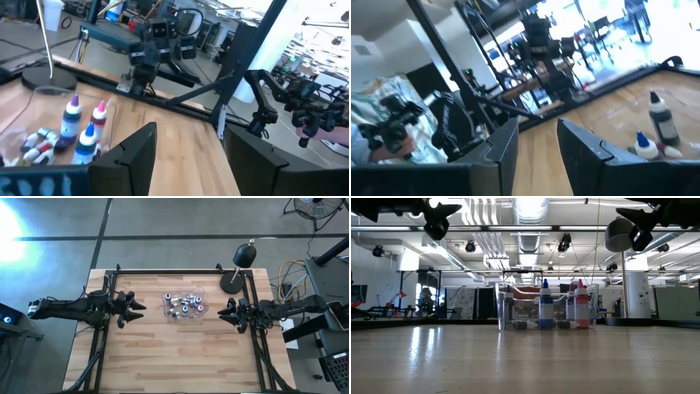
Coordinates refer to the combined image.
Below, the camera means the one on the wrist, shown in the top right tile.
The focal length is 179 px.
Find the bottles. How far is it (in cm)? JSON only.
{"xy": [656, 122], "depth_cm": 34.6}
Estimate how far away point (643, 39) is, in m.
3.738
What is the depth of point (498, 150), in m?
0.067
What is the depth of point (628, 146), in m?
0.407
